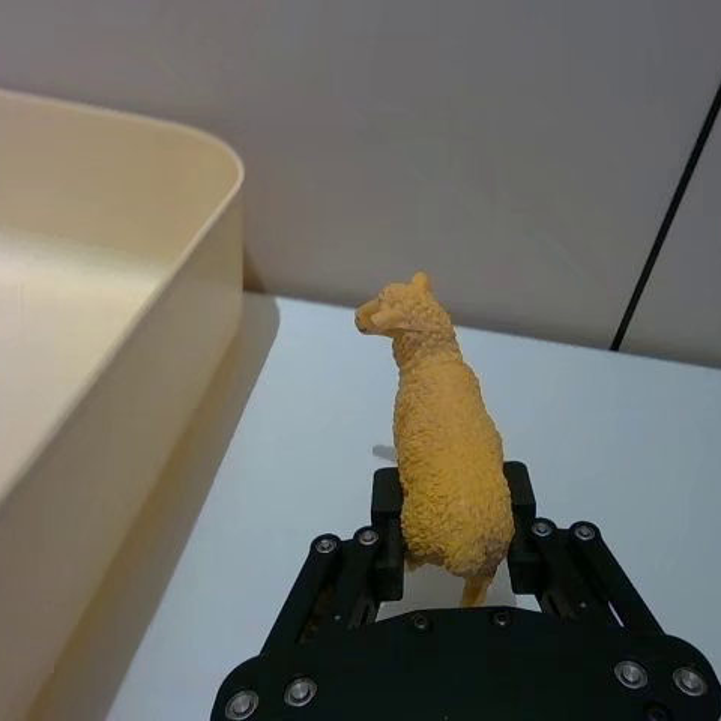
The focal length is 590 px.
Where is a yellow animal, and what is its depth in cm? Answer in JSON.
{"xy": [457, 506], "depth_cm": 15.2}
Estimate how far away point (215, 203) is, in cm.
26.9
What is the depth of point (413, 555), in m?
0.154
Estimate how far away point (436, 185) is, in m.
0.288
